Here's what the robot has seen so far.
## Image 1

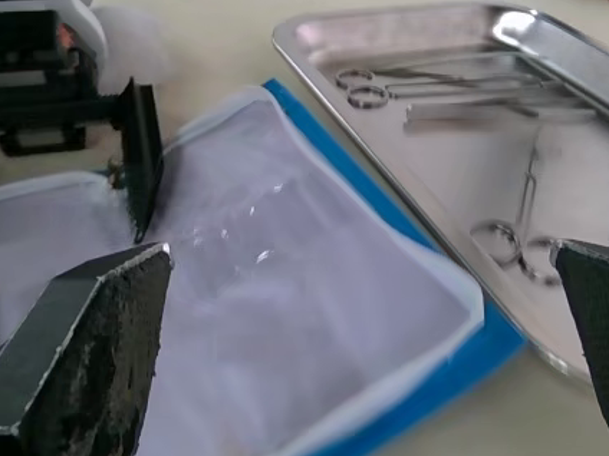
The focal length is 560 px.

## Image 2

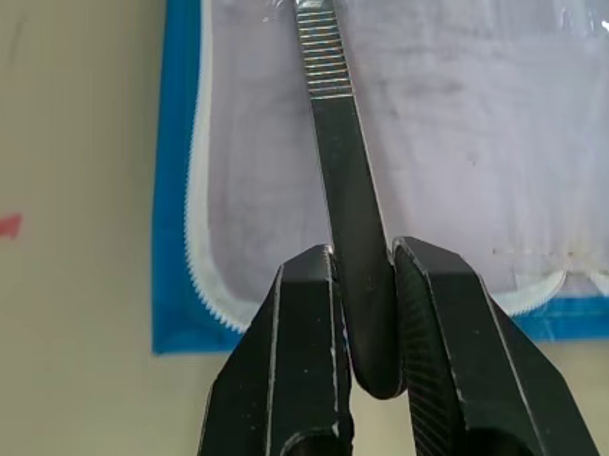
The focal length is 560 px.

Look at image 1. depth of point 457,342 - 0.171 meters
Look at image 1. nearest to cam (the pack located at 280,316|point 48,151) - the pack located at 280,316
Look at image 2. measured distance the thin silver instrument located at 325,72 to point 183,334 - 0.062 meters
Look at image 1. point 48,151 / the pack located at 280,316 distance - 0.142 meters
